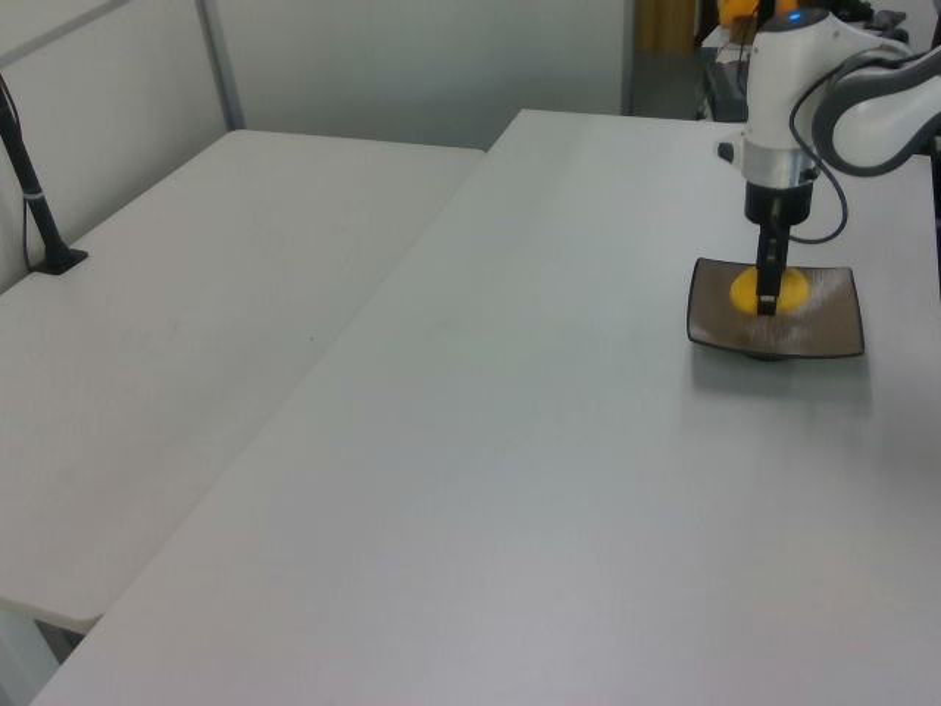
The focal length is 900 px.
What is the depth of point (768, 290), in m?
1.09
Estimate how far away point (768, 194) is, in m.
1.04
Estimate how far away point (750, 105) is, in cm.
99.6
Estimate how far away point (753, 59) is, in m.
0.97
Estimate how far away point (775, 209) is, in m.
1.04
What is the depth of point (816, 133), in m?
0.91
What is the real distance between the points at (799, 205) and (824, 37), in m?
0.19
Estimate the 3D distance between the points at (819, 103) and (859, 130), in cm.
11.3
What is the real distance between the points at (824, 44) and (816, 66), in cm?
2.2
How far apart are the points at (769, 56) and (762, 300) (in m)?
0.30
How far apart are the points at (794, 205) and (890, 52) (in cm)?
19.0
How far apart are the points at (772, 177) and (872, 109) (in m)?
0.17
